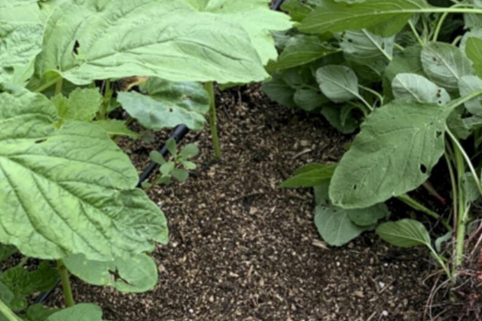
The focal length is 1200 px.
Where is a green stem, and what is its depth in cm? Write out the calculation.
Pixel: (213, 118)
Endpoints: (209, 80), (216, 157)
Span in the image = √((216 - 209)² + (157 - 80)²) = 77 px
True span ≈ 9.2 cm
Depth = focal length · true span / span in the image = 1200 · 9.2 / 77 = 143.4 cm
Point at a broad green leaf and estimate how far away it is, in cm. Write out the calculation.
Pixel: (145, 42)
Endpoints: (45, 32), (256, 53)
Span in the image = √((256 - 45)² + (53 - 32)²) = 212 px
True span ≈ 18.4 cm
Depth = focal length · true span / span in the image = 1200 · 18.4 / 212 = 104.2 cm
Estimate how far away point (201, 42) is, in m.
1.033
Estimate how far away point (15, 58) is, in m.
1.016
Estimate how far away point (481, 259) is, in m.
1.270
